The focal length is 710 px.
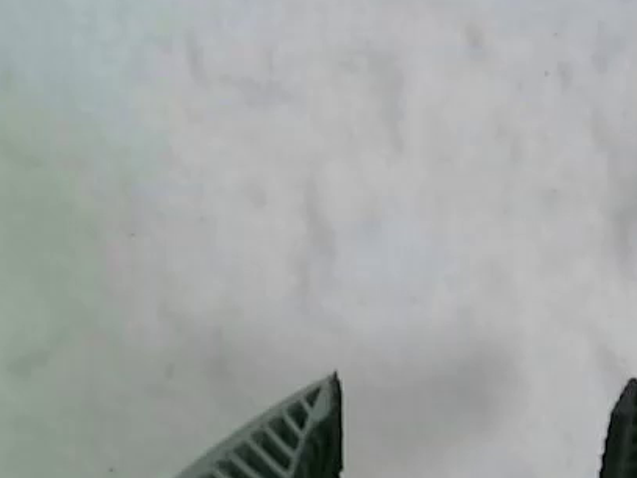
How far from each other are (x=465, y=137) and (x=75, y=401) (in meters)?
0.113

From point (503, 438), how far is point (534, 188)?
0.180 ft

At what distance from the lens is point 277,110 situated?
0.173 metres

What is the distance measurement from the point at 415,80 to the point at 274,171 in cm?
3.9

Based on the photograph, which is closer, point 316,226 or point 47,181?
point 316,226

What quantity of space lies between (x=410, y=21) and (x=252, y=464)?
111 mm

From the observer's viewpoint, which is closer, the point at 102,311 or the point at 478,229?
the point at 478,229

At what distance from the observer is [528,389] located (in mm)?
147

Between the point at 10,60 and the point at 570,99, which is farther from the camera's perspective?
the point at 10,60

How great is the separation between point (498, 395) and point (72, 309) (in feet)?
0.345

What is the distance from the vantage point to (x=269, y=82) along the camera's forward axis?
17.5cm

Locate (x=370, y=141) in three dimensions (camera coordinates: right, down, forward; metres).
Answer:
(0.012, -0.023, 0.166)

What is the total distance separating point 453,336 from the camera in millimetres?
154

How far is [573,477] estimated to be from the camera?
0.466ft

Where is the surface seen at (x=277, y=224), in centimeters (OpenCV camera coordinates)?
(-1.0, -0.3, 16.9)

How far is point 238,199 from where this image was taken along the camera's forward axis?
0.173 metres

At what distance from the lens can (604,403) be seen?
0.143 metres

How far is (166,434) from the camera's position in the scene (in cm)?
16.9

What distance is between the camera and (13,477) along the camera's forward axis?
0.178 m

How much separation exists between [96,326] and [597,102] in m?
0.129

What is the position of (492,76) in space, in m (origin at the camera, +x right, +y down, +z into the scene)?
(0.040, -0.037, 0.160)
